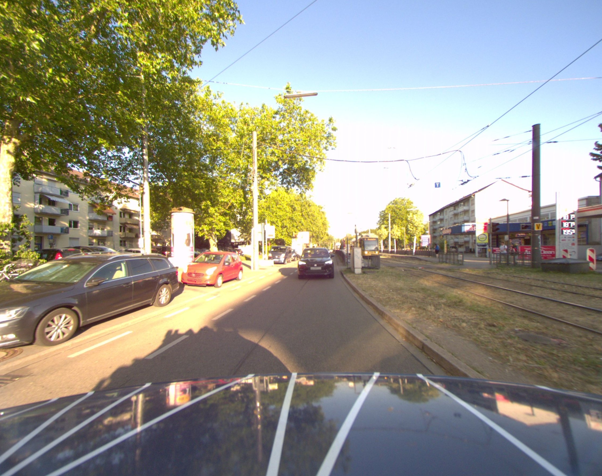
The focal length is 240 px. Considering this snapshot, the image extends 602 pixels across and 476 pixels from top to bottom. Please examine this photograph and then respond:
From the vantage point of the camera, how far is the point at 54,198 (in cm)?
3368

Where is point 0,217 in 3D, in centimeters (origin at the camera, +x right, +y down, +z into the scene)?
(-1074, -71, 844)

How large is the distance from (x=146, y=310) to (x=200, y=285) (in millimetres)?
2808

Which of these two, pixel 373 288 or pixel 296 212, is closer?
pixel 373 288

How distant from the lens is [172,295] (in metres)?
7.14

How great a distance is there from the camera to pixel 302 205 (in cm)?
5958

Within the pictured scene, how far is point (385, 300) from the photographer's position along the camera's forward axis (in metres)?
7.11

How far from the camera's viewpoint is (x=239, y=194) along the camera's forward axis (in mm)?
22184

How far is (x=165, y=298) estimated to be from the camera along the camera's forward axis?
675 centimetres

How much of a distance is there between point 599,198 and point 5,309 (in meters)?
57.6

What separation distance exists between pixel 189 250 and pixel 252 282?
668 centimetres

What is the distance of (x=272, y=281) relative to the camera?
12965mm

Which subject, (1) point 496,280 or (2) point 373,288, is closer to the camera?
(2) point 373,288

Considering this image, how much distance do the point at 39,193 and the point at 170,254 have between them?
32580 mm

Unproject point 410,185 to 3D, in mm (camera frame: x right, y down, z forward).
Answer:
(6841, -3234, 15650)

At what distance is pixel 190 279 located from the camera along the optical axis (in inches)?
374

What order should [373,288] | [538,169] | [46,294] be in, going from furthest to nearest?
[538,169], [373,288], [46,294]

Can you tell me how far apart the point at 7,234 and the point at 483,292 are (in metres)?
17.0

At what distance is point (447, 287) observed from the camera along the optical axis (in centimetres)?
917

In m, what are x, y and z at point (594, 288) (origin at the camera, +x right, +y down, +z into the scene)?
(10.58, 1.83, 8.99)

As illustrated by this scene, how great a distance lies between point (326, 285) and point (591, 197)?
4895 cm

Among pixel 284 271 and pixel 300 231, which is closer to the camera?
pixel 284 271

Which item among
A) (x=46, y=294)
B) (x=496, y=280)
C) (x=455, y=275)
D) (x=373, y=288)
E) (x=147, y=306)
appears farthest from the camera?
(x=455, y=275)
